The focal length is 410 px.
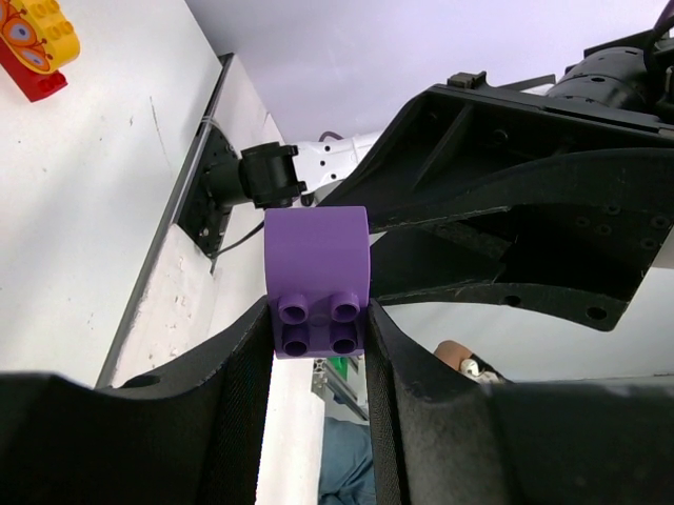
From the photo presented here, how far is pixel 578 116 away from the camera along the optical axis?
0.473 feet

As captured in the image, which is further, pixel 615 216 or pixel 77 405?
pixel 615 216

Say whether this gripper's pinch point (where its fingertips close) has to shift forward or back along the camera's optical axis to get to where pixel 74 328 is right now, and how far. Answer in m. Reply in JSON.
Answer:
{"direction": "forward", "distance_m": 0.217}

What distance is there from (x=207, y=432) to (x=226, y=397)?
0.038 ft

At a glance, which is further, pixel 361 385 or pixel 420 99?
pixel 361 385

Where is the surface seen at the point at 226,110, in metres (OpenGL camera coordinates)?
(-0.179, 0.238, -0.677)

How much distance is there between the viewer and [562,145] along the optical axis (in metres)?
0.144

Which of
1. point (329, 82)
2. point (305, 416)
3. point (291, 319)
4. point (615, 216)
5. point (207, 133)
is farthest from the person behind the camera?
point (305, 416)

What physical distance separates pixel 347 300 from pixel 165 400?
0.074m

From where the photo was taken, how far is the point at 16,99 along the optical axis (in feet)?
1.132

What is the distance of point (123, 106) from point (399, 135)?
418 millimetres

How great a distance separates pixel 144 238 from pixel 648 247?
1.511ft

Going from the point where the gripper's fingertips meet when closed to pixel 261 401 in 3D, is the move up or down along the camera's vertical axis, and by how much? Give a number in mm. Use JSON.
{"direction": "down", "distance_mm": 24}

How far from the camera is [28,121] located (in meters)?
0.352

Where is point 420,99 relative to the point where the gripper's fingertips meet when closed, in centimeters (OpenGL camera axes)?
(4.0, 8.1, -1.7)

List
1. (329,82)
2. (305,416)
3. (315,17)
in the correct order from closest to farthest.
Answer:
(315,17) → (329,82) → (305,416)

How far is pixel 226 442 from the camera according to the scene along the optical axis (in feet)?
0.267

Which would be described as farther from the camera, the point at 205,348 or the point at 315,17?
the point at 315,17

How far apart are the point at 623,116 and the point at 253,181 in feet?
1.487

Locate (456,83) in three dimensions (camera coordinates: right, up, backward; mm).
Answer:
(50, 71, -170)

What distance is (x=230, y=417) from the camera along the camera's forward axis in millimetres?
84

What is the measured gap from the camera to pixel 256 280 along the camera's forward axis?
725mm

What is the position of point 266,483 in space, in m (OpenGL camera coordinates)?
(-0.109, -0.362, -0.648)

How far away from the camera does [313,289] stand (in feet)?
0.412

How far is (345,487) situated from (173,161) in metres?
0.807

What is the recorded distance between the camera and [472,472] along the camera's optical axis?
0.039 m

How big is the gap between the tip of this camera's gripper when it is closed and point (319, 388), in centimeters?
79.6
